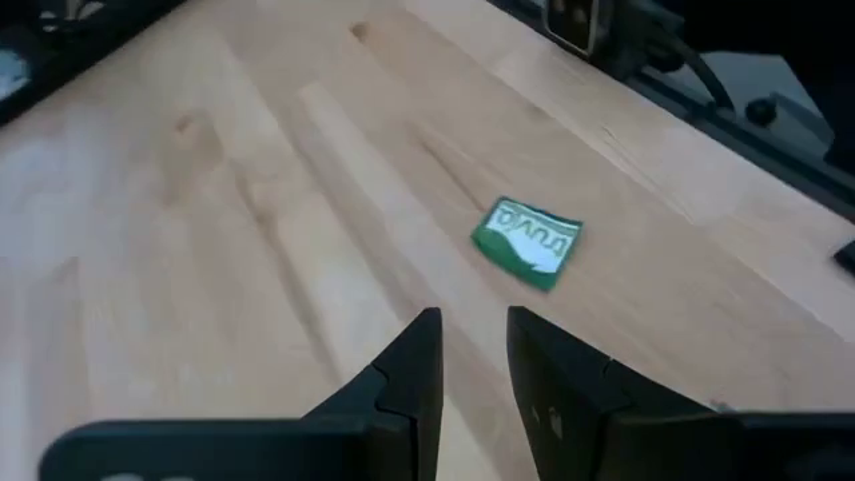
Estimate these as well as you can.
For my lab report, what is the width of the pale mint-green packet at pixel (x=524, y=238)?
roughly 4.9 centimetres

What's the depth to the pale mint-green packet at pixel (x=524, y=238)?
That's 22.5 centimetres.

